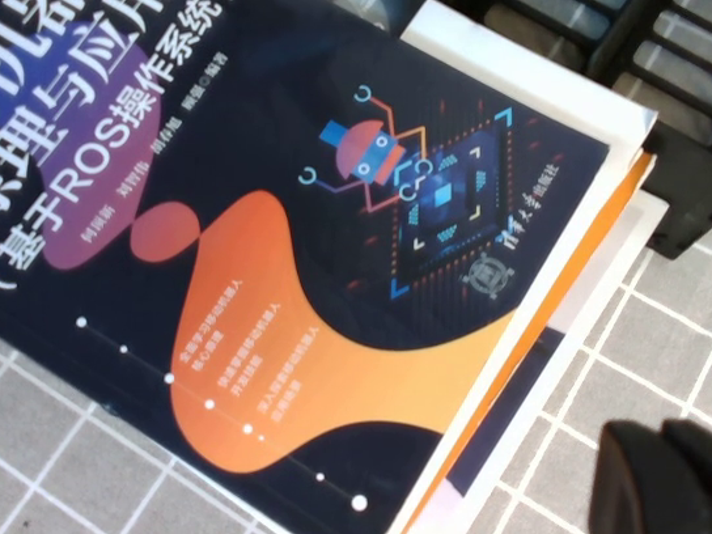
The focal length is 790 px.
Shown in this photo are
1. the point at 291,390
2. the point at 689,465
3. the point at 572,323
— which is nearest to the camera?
the point at 689,465

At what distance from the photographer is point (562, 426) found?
384mm

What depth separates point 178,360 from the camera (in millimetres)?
268

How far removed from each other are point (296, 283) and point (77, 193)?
0.285ft

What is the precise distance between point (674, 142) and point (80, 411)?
0.966 ft

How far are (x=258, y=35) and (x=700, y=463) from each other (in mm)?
246

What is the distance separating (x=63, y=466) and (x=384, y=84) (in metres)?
0.23

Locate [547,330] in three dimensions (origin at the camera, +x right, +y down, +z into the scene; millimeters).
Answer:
(84, 28, 352)

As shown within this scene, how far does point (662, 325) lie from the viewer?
400mm

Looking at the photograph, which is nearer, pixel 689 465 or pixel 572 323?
pixel 689 465

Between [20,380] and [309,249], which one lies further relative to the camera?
[20,380]

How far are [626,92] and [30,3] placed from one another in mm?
300

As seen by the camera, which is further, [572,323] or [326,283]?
[572,323]

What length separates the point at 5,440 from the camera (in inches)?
14.91

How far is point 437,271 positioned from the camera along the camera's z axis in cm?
27.6

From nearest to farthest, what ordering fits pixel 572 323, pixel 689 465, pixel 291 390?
pixel 689 465 < pixel 291 390 < pixel 572 323

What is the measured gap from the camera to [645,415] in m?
0.39

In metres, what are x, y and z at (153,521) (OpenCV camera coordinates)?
(-0.094, 0.118, 0.370)

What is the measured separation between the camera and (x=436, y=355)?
26.7 centimetres

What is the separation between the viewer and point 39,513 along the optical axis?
0.37 metres

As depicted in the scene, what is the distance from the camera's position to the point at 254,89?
0.30 metres

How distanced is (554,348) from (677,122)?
6.36 inches

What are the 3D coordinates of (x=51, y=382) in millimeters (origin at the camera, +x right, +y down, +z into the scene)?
(-149, 57, 388)
